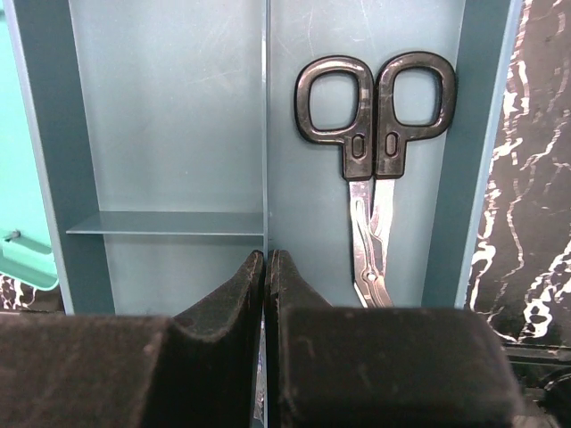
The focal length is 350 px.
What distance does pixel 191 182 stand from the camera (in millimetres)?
145

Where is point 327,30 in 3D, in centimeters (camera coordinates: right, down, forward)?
(1.5, -6.7, 12.6)

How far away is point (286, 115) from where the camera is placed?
5.30 inches

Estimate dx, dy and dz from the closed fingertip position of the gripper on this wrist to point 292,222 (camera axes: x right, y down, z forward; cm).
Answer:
(1.1, -1.5, 0.0)

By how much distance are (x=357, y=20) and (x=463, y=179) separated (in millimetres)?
69

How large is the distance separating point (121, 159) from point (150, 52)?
0.042 meters

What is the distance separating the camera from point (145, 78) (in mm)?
132

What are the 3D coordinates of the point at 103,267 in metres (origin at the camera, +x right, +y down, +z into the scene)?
(-0.079, 0.022, 0.150)

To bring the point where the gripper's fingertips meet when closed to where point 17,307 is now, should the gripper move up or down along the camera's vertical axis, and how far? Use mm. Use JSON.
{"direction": "down", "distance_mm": 92}

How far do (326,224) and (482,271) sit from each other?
0.264 meters

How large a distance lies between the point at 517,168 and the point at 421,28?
242 mm

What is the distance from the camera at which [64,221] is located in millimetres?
126

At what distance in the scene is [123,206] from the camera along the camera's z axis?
0.477 ft

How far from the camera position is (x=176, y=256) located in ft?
0.510

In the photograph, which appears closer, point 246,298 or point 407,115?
point 246,298

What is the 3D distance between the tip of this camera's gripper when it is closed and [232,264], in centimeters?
2.0

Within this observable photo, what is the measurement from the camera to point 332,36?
4.98 inches

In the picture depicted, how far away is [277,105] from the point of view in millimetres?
133

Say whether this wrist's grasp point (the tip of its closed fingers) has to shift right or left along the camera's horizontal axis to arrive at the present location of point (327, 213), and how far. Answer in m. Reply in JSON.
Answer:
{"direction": "right", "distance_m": 0.026}

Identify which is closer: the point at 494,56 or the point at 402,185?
the point at 494,56

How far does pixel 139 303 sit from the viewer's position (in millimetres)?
162

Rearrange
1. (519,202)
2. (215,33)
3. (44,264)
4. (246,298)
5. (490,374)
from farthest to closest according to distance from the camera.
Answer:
1. (519,202)
2. (44,264)
3. (215,33)
4. (246,298)
5. (490,374)

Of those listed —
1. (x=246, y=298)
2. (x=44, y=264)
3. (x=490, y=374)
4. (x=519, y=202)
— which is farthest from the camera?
(x=519, y=202)

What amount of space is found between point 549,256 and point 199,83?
354mm

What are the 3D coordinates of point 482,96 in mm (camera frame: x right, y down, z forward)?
(66, -41, 117)
